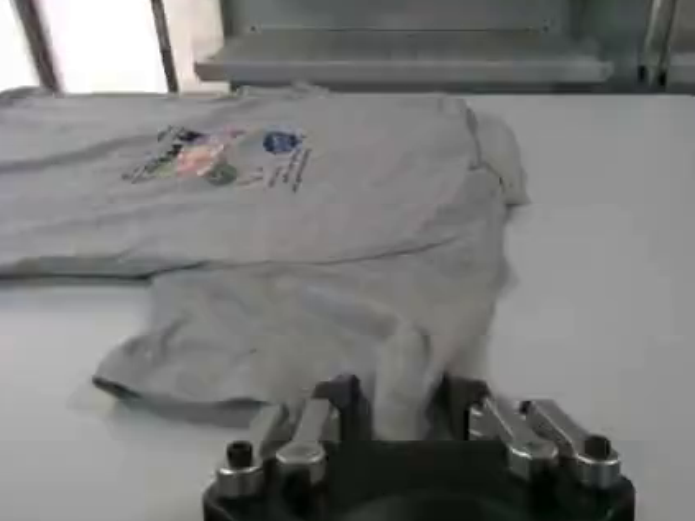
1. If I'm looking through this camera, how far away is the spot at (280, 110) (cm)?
62.0 centimetres
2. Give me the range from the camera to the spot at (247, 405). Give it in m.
0.228 metres
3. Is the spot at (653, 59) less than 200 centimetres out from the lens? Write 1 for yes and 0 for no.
1
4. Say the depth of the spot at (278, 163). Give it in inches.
18.8 inches
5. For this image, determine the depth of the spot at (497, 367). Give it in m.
0.242 metres
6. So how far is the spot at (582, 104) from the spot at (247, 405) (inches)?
22.4 inches
